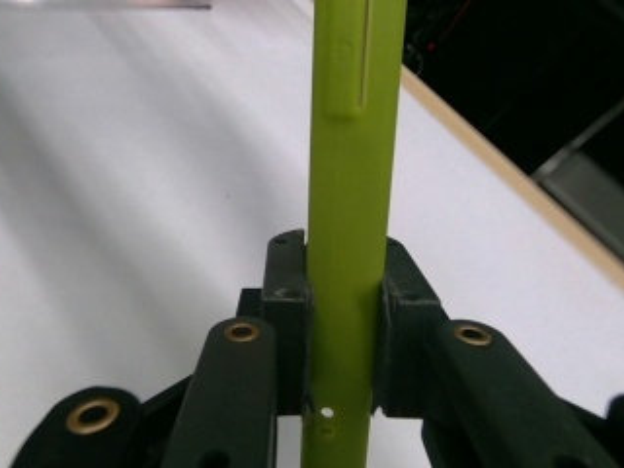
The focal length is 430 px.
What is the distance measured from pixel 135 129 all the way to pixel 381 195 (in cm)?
17.9

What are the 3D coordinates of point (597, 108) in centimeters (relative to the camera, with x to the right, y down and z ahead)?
(85.4, -37.7, 130.6)

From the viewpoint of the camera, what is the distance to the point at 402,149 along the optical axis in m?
0.326

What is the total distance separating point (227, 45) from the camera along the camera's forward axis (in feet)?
0.999

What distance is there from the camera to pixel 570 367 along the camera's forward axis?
0.255 metres

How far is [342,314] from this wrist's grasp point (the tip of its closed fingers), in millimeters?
33

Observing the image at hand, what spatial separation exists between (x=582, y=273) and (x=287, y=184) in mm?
240

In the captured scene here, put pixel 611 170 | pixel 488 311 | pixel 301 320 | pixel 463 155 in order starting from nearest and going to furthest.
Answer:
pixel 301 320 → pixel 488 311 → pixel 463 155 → pixel 611 170

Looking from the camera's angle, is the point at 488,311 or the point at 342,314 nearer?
the point at 342,314

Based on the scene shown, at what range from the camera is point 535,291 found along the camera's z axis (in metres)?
0.286

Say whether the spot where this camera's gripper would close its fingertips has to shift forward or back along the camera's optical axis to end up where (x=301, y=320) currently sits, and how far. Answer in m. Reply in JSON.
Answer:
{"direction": "back", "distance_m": 0.039}

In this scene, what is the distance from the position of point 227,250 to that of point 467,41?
1.519m

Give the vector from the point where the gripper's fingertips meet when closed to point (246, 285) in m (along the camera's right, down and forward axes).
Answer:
(-0.032, 0.016, 0.075)

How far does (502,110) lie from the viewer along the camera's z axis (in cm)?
136.3

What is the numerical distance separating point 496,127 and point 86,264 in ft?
4.811

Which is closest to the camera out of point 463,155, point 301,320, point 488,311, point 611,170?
point 301,320

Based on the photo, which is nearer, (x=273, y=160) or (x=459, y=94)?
(x=273, y=160)

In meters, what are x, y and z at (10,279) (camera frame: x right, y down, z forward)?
(-0.107, 0.016, 0.144)

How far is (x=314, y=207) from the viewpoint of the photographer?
78mm

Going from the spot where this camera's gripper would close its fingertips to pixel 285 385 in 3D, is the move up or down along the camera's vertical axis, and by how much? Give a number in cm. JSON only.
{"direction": "down", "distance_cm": 2.0}

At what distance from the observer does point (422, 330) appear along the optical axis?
0.074 m

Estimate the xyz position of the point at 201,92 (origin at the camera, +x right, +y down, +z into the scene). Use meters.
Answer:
(-0.068, -0.087, 0.258)

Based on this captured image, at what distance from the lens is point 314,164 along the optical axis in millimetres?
76

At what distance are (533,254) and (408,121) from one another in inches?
5.58

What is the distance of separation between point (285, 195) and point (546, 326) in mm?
182

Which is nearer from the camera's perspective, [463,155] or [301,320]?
[301,320]

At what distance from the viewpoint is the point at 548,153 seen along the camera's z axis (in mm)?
1427
